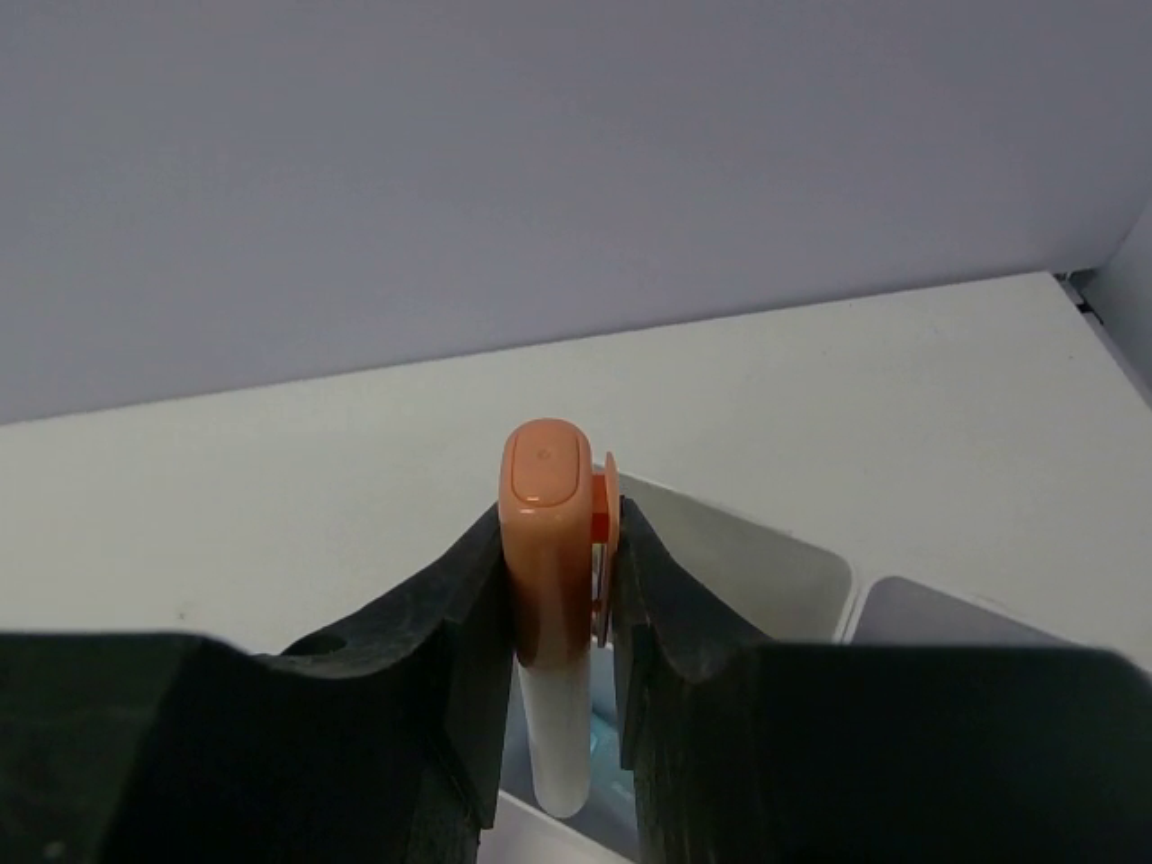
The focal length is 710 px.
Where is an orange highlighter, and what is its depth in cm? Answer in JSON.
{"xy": [558, 503], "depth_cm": 10.3}
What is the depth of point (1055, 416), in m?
0.384
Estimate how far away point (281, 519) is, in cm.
38.2
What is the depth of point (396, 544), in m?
0.368
